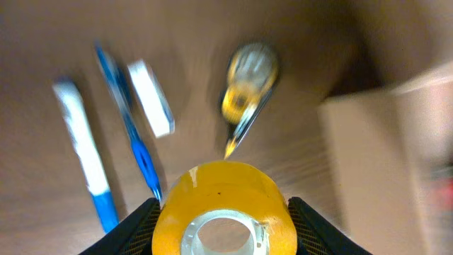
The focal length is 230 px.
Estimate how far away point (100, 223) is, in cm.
21.6
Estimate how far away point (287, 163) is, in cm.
21.3
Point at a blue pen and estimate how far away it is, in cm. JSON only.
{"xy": [114, 75], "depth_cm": 20.0}
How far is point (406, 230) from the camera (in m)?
0.217
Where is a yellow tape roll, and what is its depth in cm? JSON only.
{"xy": [224, 190], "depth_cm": 7.6}
